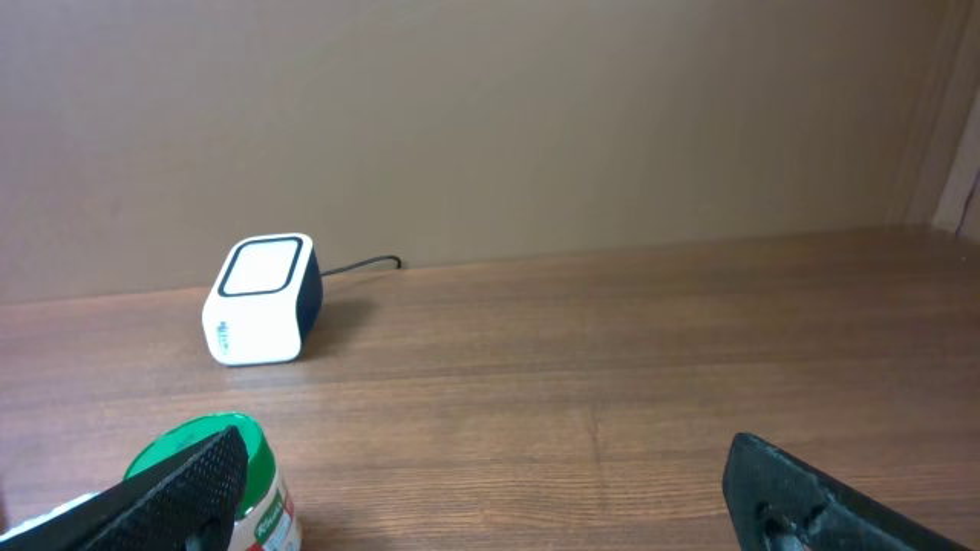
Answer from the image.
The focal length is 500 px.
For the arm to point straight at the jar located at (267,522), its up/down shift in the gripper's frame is 147 millimeters down.
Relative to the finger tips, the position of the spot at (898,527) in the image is lower.
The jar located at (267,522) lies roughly 210 millimeters from the fingertips.
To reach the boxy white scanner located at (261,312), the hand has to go left.
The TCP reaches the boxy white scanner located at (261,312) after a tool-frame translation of 208 millimeters left, 150 millimeters down and 324 millimeters forward.
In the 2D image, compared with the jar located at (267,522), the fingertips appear higher.
